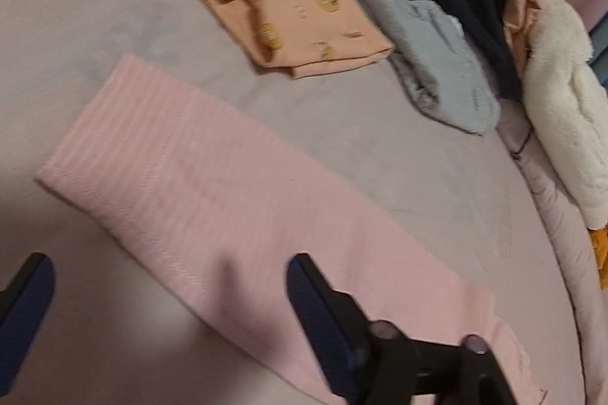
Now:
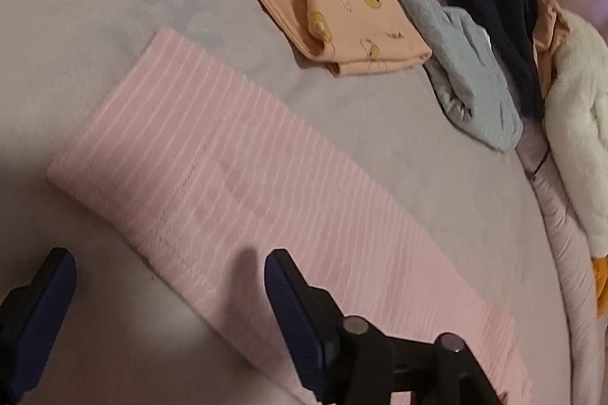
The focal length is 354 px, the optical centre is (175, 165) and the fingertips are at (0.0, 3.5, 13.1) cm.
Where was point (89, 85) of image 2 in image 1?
[64, 107]
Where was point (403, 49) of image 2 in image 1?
[362, 47]
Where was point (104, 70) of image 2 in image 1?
[76, 94]
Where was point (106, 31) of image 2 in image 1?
[76, 60]
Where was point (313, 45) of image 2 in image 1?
[266, 53]
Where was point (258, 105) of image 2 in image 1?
[211, 111]
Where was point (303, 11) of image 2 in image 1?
[256, 23]
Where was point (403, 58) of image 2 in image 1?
[362, 55]
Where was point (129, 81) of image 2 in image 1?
[96, 101]
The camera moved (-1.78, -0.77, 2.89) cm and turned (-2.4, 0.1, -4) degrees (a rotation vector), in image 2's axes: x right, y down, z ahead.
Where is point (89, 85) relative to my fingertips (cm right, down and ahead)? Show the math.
In image 1: (64, 107)
Lens distortion: too large to triangulate
Depth by eye ≈ 14.1 cm
Right of the camera = (x - centre x) × depth / focal length = (89 - 175) × 14.1 / 354 = -3.4 cm
Down from the camera = (y - centre y) × depth / focal length = (85 - 165) × 14.1 / 354 = -3.2 cm
Offset = (right, down, depth) - fingertips = (-3.4, -3.2, 14.1) - (0.0, 3.5, 13.1) = (-3.4, -6.7, 1.0) cm
Between the fingers? no
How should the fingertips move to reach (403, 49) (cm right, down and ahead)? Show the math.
In image 1: (362, 47)
Lens distortion: too large to triangulate
Depth by eye ≈ 24.6 cm
Right of the camera ≈ 19.7 cm
Down from the camera ≈ -10.0 cm
Offset = (right, down, depth) - fingertips = (19.7, -10.0, 24.6) - (0.0, 3.5, 13.1) = (19.7, -13.5, 11.5) cm
Between the fingers? no
